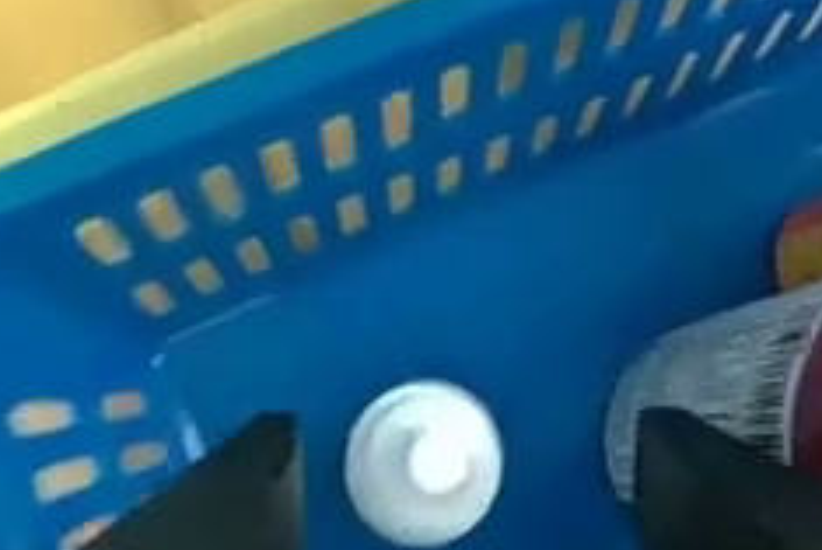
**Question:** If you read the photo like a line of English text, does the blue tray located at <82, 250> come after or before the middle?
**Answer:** before

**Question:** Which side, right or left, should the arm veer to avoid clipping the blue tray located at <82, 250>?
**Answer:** right

